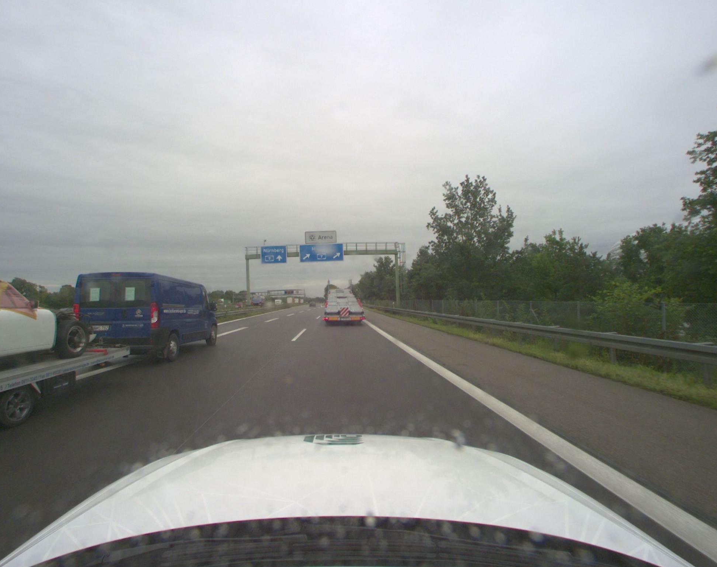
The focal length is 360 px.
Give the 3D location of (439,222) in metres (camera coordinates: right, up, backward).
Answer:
(6.05, 4.58, -28.39)

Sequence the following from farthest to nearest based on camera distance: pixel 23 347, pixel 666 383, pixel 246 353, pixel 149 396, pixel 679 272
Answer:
pixel 679 272 → pixel 246 353 → pixel 666 383 → pixel 149 396 → pixel 23 347

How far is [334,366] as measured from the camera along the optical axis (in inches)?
320

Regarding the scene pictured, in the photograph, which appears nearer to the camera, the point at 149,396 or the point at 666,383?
the point at 149,396

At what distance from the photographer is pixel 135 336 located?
6.91 meters

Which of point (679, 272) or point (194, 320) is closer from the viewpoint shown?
point (194, 320)

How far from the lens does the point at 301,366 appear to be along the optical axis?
825 cm

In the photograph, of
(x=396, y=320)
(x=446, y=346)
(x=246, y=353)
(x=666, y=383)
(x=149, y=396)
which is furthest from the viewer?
(x=396, y=320)

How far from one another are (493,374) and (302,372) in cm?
387

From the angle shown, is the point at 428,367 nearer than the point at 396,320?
Yes

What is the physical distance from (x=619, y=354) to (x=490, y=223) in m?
21.9

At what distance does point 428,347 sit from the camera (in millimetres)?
11448

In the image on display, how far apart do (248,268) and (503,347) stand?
37273 millimetres

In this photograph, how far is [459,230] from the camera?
29.2 m

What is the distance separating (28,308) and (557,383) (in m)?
9.99

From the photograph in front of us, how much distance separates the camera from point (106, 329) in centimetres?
658

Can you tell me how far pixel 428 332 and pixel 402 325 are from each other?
4.78 m

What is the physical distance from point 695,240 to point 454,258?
16147 millimetres

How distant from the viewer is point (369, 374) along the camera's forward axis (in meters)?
7.25

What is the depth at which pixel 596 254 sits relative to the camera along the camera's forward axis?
2460cm

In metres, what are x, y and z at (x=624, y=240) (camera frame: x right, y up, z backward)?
(29.29, 4.63, -42.76)

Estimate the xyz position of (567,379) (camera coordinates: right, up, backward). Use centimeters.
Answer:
(384, -176, -693)

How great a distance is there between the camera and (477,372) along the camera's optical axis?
755 centimetres
